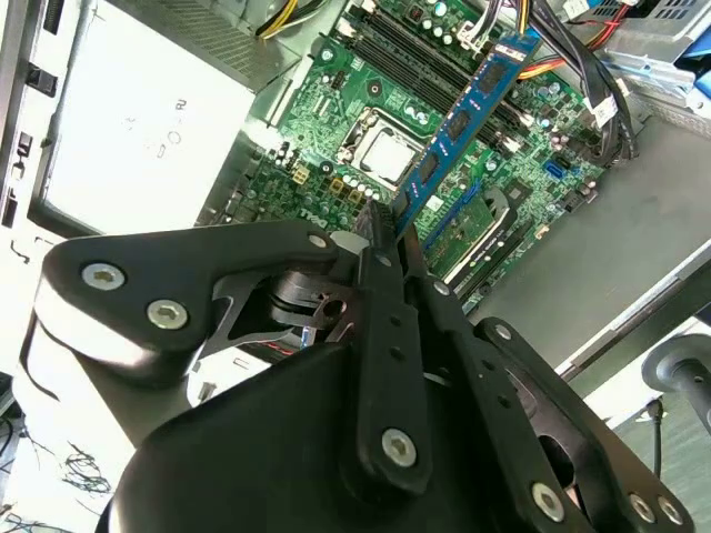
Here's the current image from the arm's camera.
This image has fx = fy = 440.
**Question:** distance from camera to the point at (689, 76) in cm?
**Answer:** 20.0

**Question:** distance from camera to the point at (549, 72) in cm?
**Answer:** 32.1

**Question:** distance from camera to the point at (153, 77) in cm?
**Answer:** 20.3

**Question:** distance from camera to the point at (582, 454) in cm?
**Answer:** 9.6

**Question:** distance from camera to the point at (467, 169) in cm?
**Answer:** 36.2

